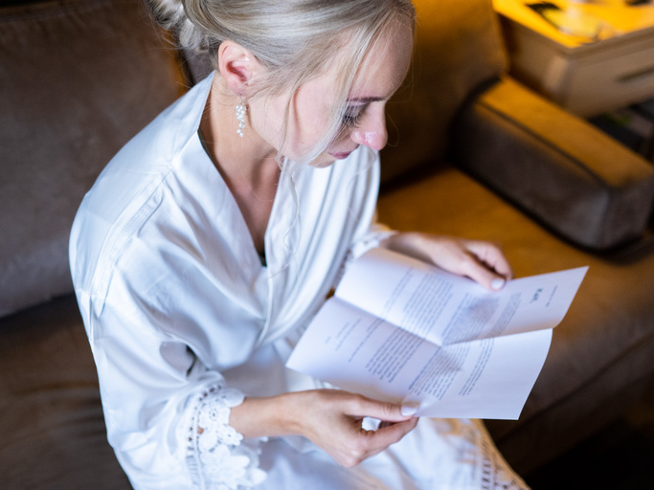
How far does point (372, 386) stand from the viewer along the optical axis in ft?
2.56

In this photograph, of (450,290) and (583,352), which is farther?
(583,352)

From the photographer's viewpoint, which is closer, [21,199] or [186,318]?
[186,318]

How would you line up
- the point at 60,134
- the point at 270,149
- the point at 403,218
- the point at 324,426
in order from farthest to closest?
the point at 403,218 > the point at 60,134 > the point at 270,149 > the point at 324,426

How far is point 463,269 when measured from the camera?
0.99 metres

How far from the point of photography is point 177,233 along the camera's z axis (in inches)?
30.8

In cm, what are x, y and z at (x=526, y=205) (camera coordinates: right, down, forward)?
(49, -10, 145)

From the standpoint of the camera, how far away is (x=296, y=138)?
75 centimetres

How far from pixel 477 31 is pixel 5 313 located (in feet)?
4.06

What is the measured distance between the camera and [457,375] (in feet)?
2.50

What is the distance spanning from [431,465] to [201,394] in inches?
14.7

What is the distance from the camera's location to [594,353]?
47.3 inches

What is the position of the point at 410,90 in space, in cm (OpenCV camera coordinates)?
(20, -36, 139)

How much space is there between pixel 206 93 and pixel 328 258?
35 cm

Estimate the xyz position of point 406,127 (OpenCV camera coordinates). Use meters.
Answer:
(0.19, -0.28, 1.43)

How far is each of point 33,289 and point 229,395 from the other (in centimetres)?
52

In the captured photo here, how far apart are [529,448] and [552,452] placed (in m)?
0.13

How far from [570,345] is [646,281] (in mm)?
255

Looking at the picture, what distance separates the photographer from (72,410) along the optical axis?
39.5 inches

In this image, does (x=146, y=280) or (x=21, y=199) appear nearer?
(x=146, y=280)

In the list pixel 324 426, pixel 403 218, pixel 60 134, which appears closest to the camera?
pixel 324 426

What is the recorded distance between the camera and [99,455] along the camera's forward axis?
0.96 m

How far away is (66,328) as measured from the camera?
3.68ft
